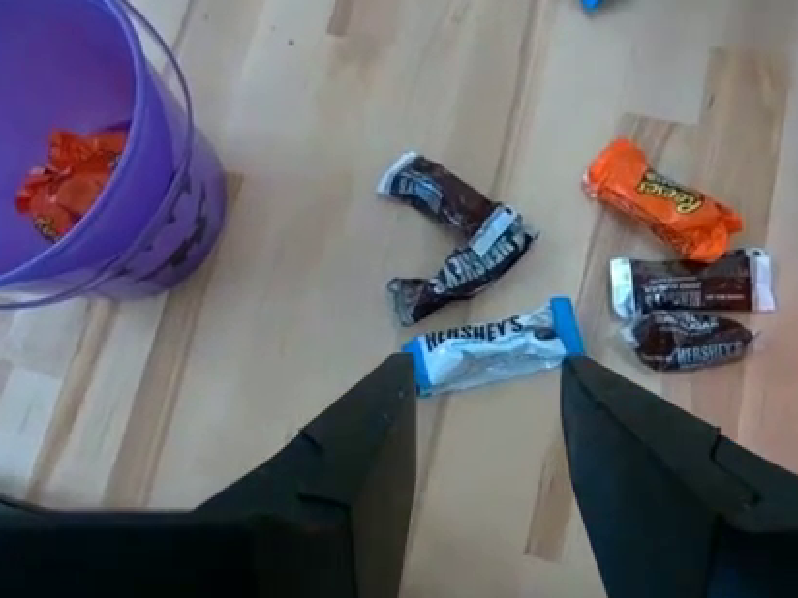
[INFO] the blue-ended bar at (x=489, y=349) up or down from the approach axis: down
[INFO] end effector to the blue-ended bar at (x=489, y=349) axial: 17 cm
